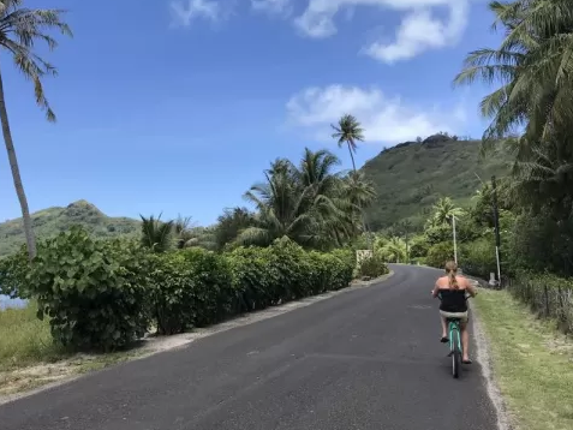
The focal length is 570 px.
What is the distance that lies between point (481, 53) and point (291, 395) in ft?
55.7

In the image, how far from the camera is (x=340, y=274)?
1368 inches

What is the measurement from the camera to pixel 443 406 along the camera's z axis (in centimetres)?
720

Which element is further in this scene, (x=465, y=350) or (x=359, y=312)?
(x=359, y=312)

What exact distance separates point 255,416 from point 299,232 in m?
27.8

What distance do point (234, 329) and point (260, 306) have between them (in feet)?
19.8

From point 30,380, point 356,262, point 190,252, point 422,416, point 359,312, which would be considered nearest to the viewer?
point 422,416

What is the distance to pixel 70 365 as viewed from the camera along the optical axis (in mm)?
9638

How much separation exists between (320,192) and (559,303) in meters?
24.6

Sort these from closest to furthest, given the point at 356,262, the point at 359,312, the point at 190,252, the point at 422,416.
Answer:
the point at 422,416, the point at 190,252, the point at 359,312, the point at 356,262

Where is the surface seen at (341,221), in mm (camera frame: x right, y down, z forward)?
(4123, 497, 42691)

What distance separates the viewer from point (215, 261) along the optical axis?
1580 centimetres

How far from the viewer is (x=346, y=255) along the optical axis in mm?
38678

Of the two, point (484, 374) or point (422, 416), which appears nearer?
point (422, 416)

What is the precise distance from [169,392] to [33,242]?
18.0 m

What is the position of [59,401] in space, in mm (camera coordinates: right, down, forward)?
(-2868, 2360, 7091)

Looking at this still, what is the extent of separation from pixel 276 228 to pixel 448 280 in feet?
79.5

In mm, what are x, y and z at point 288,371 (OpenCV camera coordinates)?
(35, 2497, 9073)

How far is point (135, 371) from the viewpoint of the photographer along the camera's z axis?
901 centimetres

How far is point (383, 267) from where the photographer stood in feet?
192

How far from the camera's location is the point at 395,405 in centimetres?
716

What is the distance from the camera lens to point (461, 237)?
74.9m

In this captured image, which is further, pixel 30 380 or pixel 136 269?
pixel 136 269
